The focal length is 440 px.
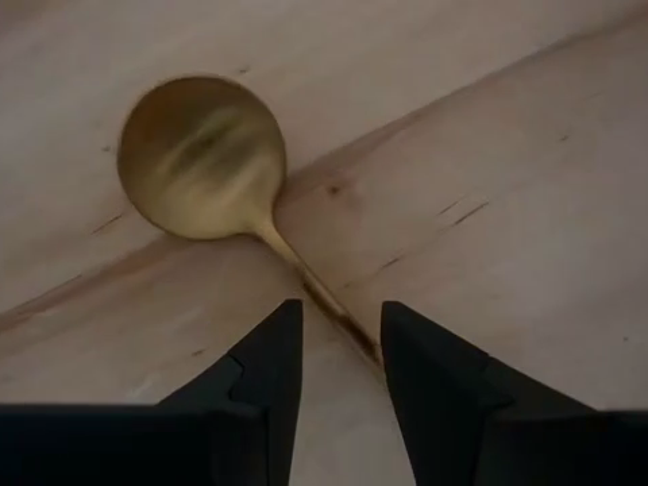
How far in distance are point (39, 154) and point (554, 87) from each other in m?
0.136

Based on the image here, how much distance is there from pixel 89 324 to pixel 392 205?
86mm

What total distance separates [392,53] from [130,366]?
0.107 meters

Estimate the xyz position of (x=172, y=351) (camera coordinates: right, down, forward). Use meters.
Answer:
(-0.040, 0.029, 0.114)

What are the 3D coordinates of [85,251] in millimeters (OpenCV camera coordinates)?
(-62, 2, 111)

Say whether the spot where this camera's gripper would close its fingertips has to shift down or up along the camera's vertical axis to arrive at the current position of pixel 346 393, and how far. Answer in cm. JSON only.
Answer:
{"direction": "down", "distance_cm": 2.1}

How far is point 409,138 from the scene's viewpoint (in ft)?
0.379

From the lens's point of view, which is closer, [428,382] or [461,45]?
[428,382]

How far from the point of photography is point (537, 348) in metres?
0.121

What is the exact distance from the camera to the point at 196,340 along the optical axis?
11.4 centimetres

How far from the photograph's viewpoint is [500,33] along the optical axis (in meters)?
0.116

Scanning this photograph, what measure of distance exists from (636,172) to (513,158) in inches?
1.34

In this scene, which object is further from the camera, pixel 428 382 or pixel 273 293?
pixel 273 293

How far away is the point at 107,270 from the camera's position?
0.112 metres

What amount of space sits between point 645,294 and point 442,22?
0.303 feet

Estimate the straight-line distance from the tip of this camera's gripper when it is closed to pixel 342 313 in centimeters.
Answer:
0.7

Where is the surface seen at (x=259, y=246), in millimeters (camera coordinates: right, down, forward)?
(-17, 1, 114)

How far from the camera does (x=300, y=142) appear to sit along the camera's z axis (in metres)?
0.114

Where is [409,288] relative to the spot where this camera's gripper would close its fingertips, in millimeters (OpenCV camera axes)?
(17, -8, 8)

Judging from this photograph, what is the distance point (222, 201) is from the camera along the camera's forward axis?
0.354ft

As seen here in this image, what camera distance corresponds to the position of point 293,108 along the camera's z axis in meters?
0.113

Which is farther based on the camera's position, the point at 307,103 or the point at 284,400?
the point at 307,103

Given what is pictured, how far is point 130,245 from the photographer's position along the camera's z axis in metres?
0.112

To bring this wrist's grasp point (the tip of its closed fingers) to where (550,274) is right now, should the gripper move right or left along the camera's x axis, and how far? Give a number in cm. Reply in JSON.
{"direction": "right", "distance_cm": 5.5}

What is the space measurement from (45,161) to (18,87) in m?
0.020
